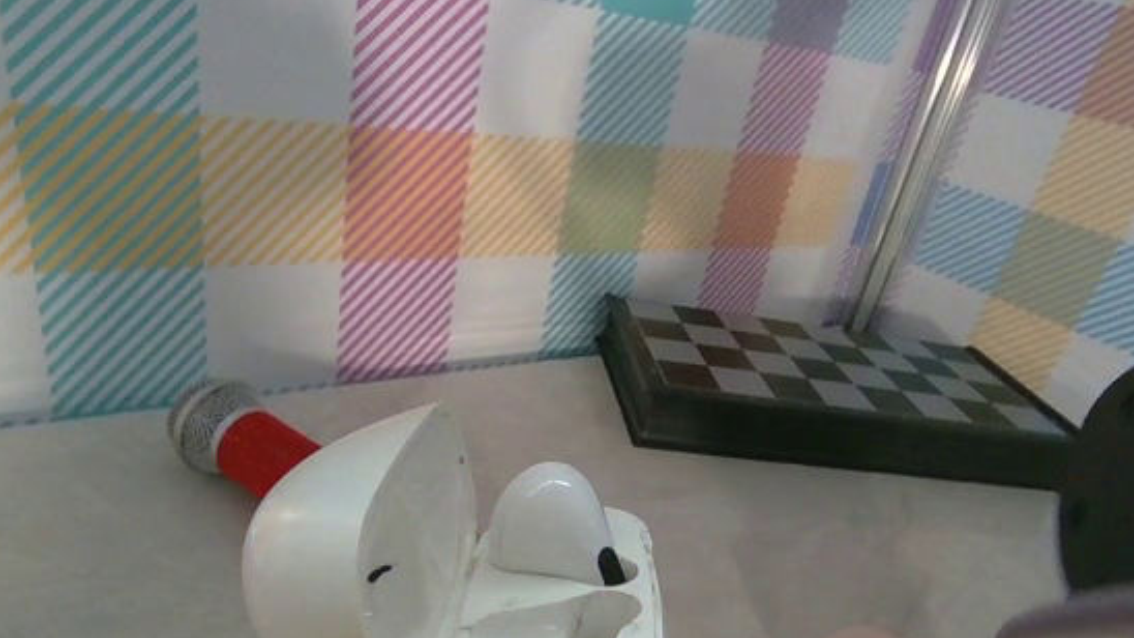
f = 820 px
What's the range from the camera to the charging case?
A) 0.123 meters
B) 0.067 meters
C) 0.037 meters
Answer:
B
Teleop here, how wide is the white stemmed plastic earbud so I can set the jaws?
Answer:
0.012 meters.
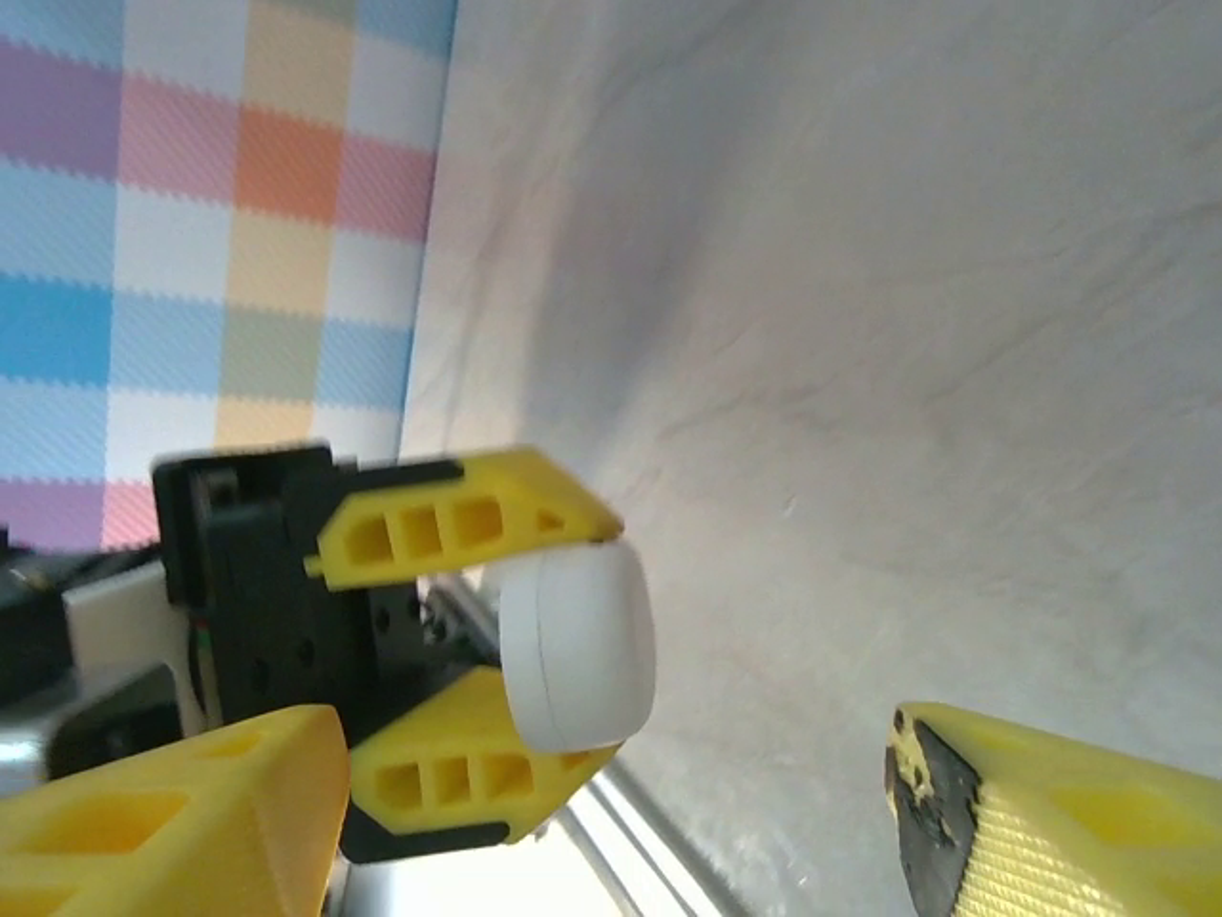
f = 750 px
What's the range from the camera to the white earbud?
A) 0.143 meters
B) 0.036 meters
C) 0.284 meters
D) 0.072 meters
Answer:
A
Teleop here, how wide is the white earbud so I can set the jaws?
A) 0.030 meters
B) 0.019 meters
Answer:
A
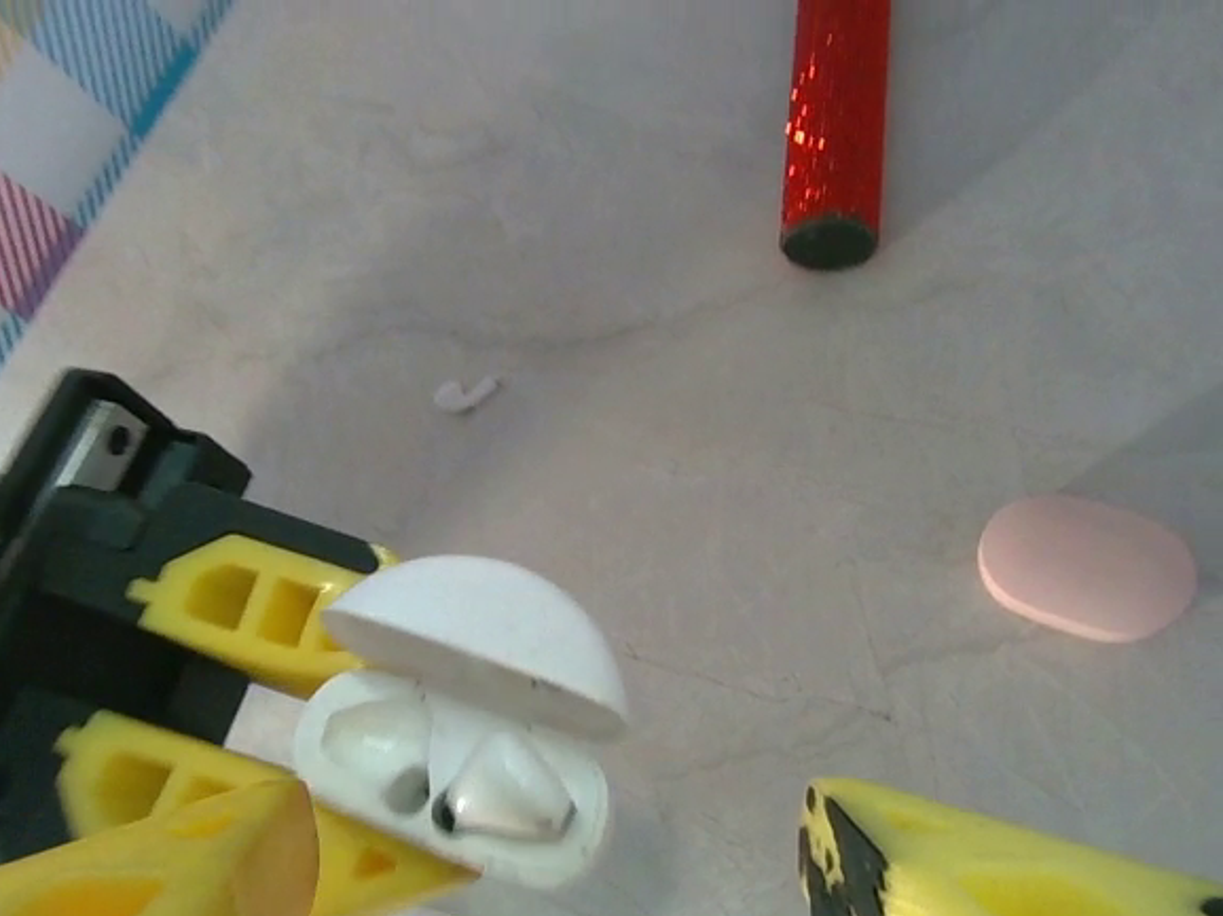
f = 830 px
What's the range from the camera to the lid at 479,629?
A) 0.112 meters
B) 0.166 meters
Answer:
A
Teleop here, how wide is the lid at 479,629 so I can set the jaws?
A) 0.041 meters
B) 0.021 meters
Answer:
B
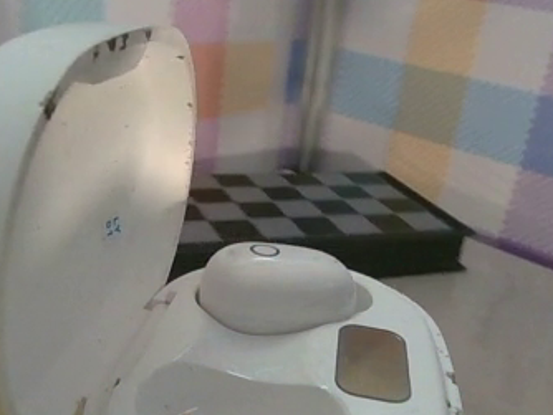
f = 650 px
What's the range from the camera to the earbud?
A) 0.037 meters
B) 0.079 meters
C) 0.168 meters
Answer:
B
